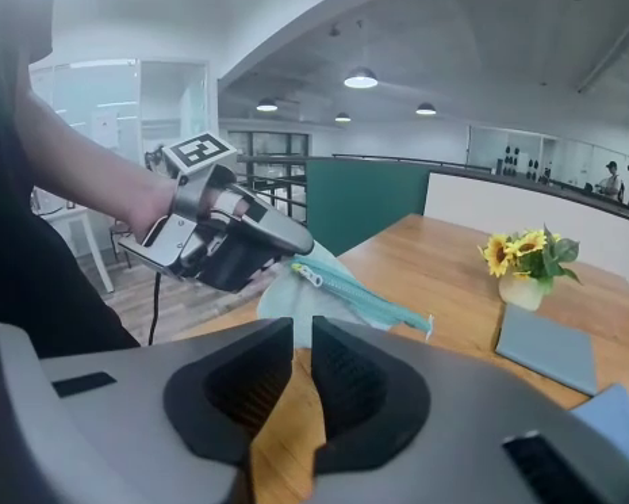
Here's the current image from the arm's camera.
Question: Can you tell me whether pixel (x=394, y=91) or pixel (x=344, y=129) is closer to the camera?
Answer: pixel (x=394, y=91)

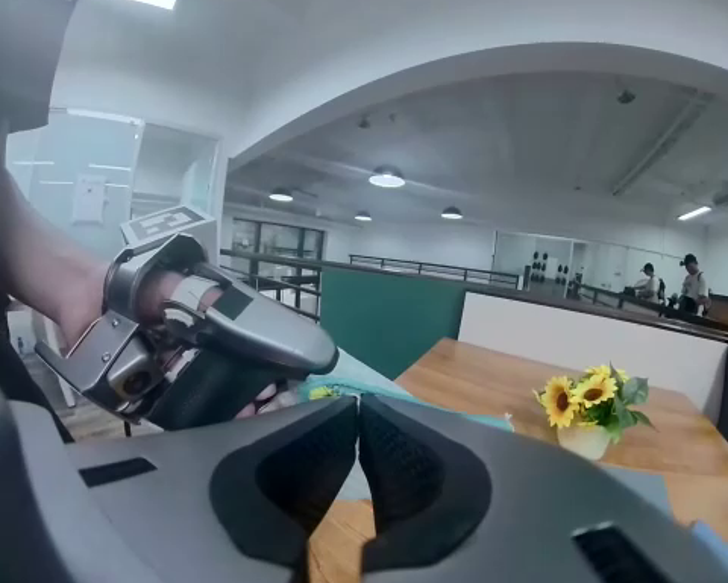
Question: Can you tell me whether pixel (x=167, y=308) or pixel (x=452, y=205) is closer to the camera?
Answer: pixel (x=167, y=308)

